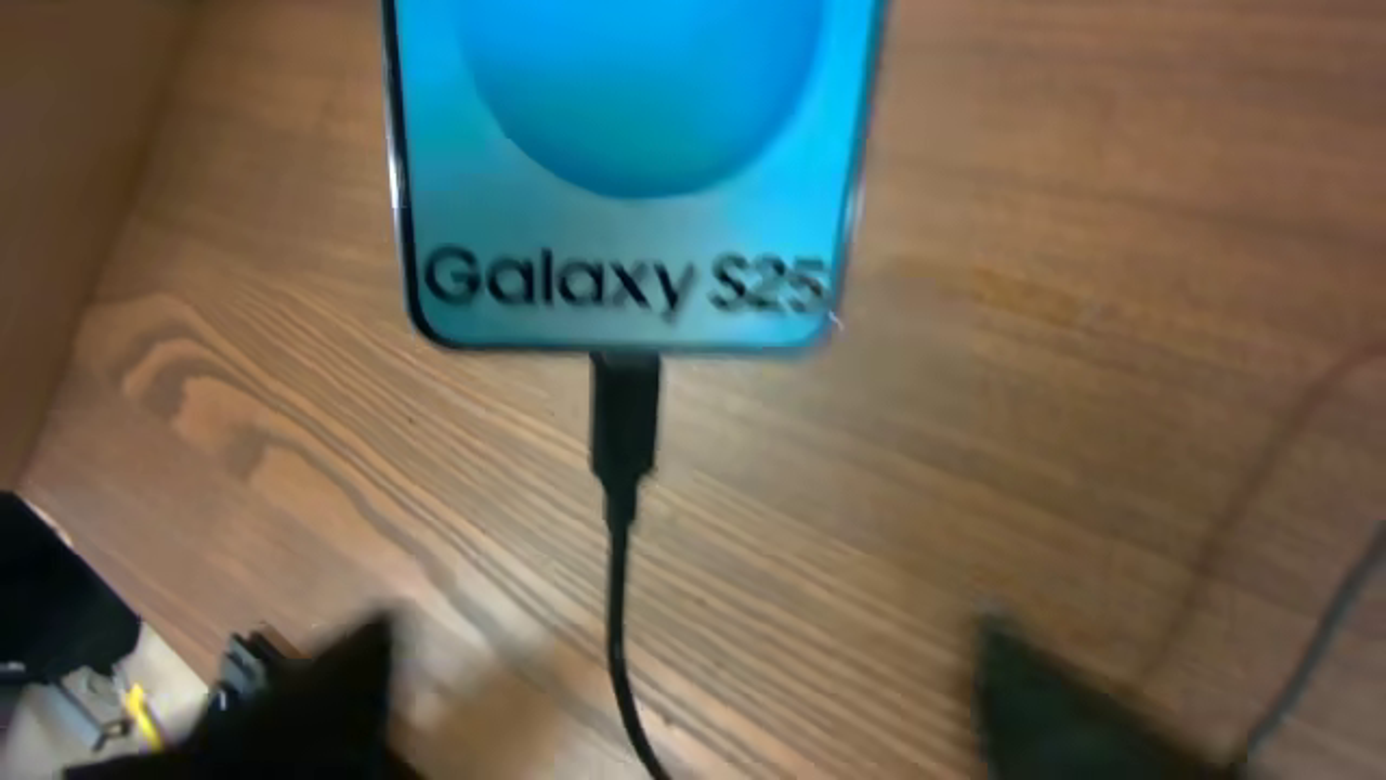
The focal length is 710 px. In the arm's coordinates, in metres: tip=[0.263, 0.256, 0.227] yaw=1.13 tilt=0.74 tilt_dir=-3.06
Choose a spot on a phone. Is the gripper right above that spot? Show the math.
Phone: at (629, 133)
Where the gripper would land: (915, 567)
Offset right in the picture ≈ -0.005 m
Offset up in the picture ≈ 0.072 m
Picture right, in the arm's axes = (cos(yaw), sin(yaw)) = (cos(1.13), sin(1.13)) = (0.427, 0.904)
Picture up, in the arm's axes = (-sin(yaw), cos(yaw)) = (-0.904, 0.427)
Move = offset right × picture right + offset up × picture up = -0.005 × (0.427, 0.904) + 0.072 × (-0.904, 0.427) = (-0.067, 0.026) m
New position = tip + move = (0.263, 0.256) + (-0.067, 0.026) = (0.196, 0.282) m
Distance to move = √((-0.067)² + 0.026²) = 0.072 m
Lined up (within 0.02 m)? 0.072 ≥ 0.02, so no
